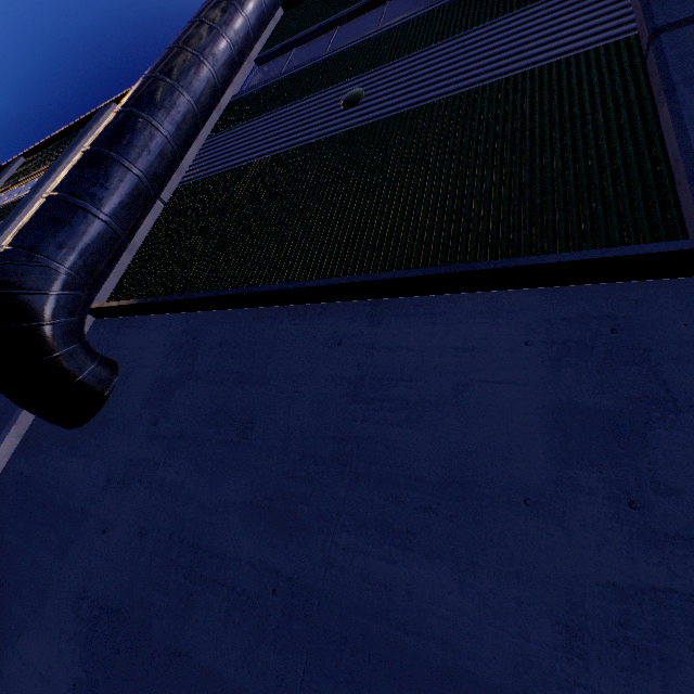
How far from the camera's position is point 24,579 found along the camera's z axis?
3.40 meters

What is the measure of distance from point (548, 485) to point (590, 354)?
0.88 m

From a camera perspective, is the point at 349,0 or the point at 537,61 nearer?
the point at 537,61

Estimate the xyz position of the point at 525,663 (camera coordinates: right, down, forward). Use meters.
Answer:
(0.87, 1.54, 1.69)

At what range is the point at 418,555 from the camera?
2098mm

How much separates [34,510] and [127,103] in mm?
5293

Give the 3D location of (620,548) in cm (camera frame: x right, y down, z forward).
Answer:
(138, 101, 175)

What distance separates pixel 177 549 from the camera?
2.83m

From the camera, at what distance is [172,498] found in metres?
3.11

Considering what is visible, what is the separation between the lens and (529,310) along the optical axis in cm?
254

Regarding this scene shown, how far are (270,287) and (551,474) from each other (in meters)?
2.82

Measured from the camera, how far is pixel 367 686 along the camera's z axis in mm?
1905

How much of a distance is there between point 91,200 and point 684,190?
5.69 meters

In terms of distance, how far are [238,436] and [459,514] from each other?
1.96 m

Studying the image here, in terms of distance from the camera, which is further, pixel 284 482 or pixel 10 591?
pixel 10 591

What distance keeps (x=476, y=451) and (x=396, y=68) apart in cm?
570

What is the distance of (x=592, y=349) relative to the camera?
7.33ft

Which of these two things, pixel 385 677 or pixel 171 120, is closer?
pixel 385 677

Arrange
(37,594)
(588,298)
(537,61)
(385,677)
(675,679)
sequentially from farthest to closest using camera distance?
1. (537,61)
2. (37,594)
3. (588,298)
4. (385,677)
5. (675,679)

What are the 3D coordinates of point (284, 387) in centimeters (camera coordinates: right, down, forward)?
(-57, 37, 317)

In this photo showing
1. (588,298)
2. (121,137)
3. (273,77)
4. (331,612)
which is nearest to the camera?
(331,612)

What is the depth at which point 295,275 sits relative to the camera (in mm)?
3877

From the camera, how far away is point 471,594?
1.91 meters
